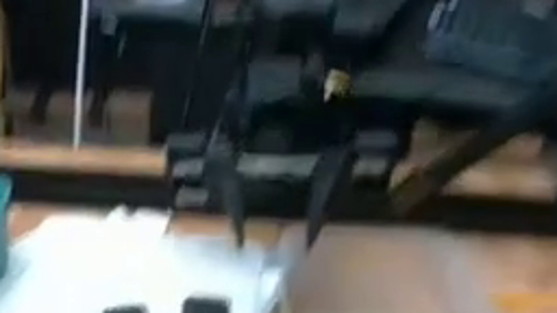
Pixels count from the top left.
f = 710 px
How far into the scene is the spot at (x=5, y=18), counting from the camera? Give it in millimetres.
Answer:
Estimated at 2537 millimetres.
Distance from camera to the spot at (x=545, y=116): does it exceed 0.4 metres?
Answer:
yep
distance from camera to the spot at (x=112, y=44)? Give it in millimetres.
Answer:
I'd estimate 1168 millimetres.
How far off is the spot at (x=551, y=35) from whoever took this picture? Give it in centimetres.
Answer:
Its depth is about 128.2 centimetres.
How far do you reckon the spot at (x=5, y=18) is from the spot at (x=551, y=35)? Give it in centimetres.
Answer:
Around 192.8 centimetres, point to point.
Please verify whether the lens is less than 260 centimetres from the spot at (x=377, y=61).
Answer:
yep
